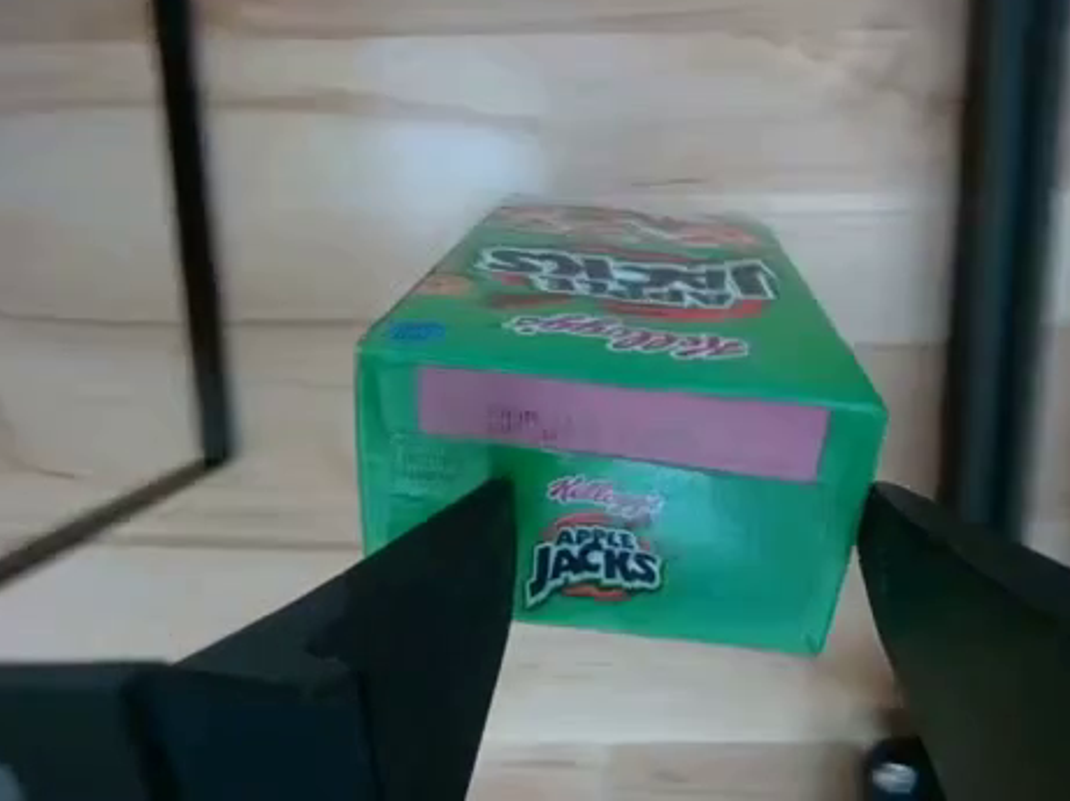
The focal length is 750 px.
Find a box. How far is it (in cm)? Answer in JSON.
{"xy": [609, 361], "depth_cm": 10.0}
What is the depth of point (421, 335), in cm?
10.1
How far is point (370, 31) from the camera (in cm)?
20.4
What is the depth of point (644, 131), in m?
0.212
